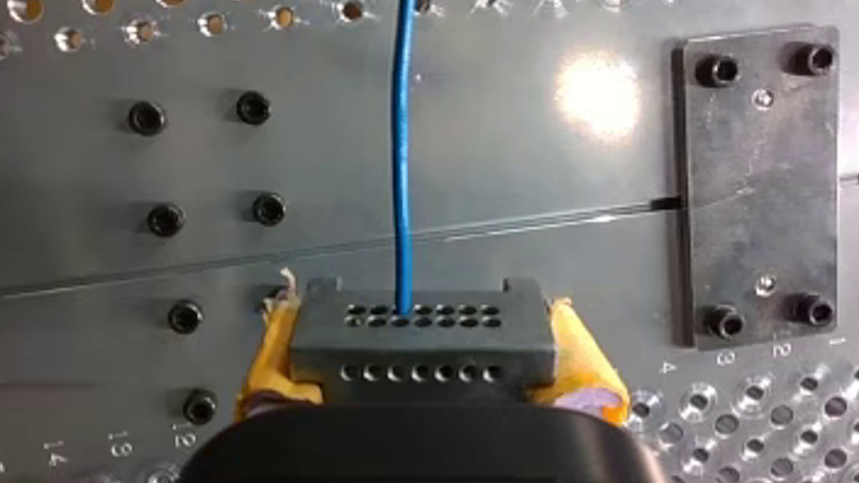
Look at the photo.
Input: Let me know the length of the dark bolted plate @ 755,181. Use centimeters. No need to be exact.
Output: approx. 10 cm
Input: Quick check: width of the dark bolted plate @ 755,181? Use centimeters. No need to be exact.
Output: approx. 5 cm
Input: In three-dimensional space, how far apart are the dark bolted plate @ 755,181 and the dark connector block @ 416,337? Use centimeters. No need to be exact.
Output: approx. 16 cm
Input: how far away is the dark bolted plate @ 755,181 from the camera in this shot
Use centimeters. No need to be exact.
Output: approx. 23 cm
